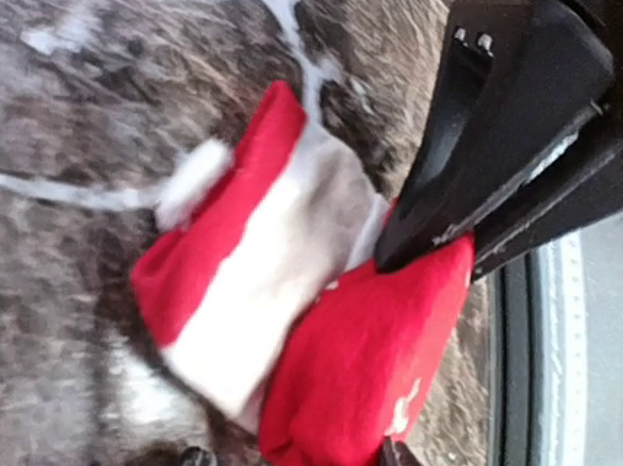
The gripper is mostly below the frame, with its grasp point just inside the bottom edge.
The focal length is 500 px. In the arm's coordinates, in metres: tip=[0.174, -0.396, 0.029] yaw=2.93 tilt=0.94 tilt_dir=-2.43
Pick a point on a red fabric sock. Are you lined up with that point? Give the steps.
Red fabric sock: at (357, 366)
Spot straight below the gripper: (293, 462)
Gap right in the image ≈ 0.010 m
Gap up in the image ≈ 0.020 m
Image right, in the arm's axes = (cos(yaw), sin(yaw)) = (cos(2.93), sin(2.93)) = (-0.978, 0.210)
Image up, in the arm's axes = (-sin(yaw), cos(yaw)) = (-0.210, -0.978)
Move = gap right × image right + gap up × image up = 0.010 × (-0.978, 0.210) + 0.020 × (-0.210, -0.978) = (-0.014, -0.017) m
New position = tip + move = (0.174, -0.396) + (-0.014, -0.017) = (0.160, -0.413) m
Length of the move = √((-0.014)² + (-0.017)²) = 0.022 m
Lined up (within 0.02 m)? 0.022 ≥ 0.02, so no
